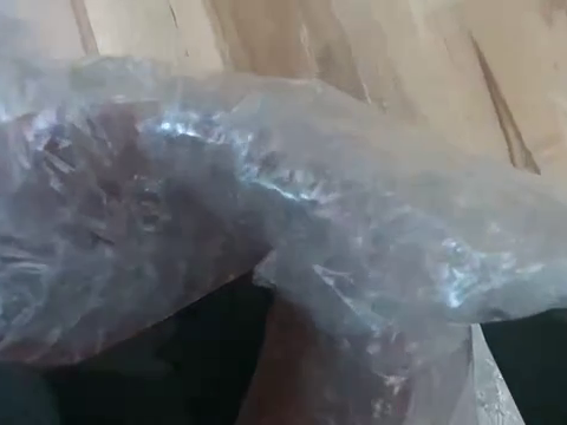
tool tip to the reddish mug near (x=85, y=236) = 8.4 centimetres
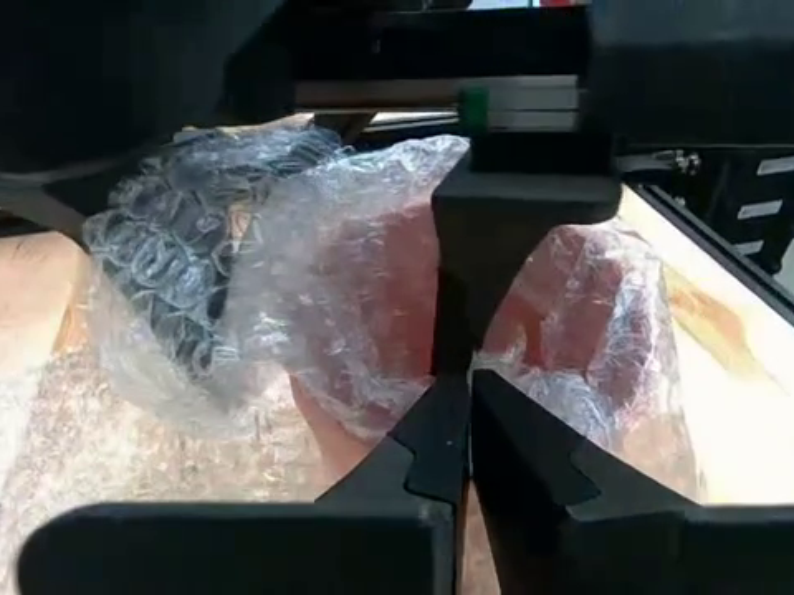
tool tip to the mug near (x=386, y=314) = 3.4 centimetres
